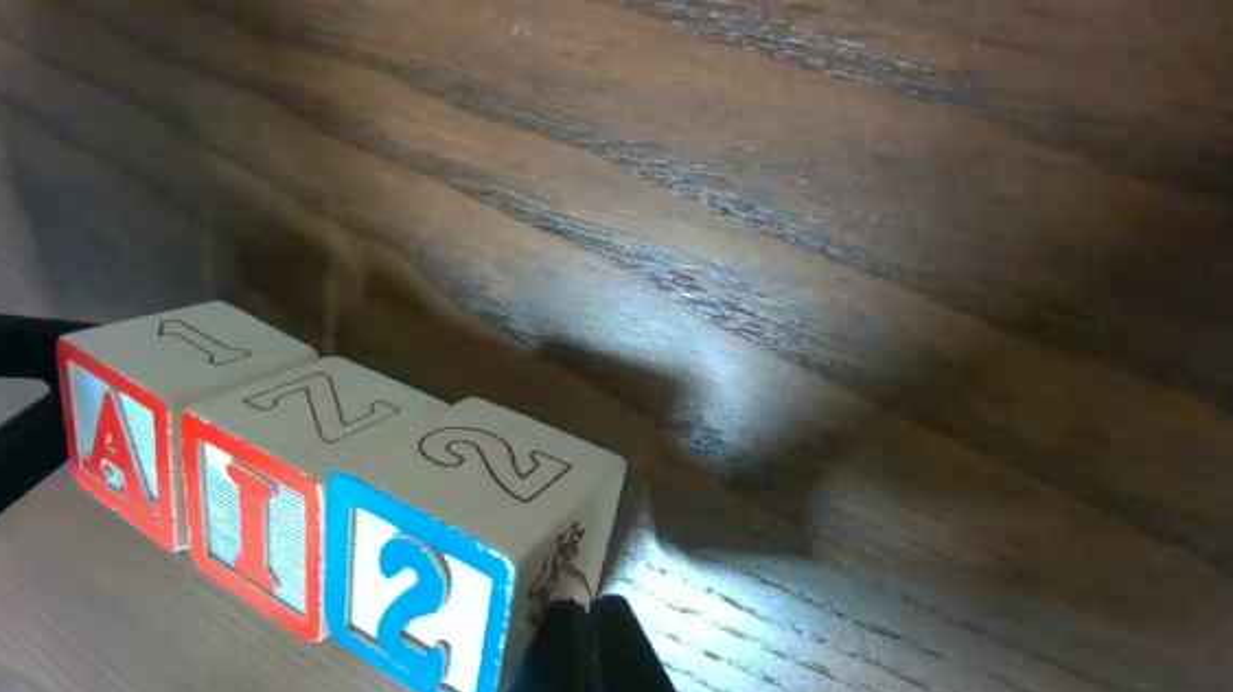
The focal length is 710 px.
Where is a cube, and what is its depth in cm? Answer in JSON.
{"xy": [309, 423], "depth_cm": 10.3}
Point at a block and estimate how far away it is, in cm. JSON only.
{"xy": [143, 364], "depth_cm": 11.3}
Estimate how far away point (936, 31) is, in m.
0.071
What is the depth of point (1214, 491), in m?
0.072
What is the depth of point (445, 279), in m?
0.110
